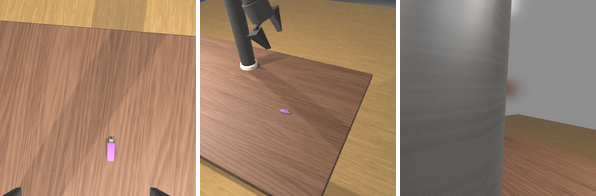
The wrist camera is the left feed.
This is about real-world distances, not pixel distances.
The direct distance between the spot at pixel [99, 4] and the spot at pixel [175, 30] works out to 51.2 centimetres.
Measured from the camera, the spot at pixel [99, 4] is 149.9 centimetres away.
The spot at pixel [175, 30] lies at roughly 142.2 centimetres from the camera.
Weighing the spot at pixel [10, 21] against the plug @ [110, 151] for camera distance, the nearer is the plug @ [110, 151].
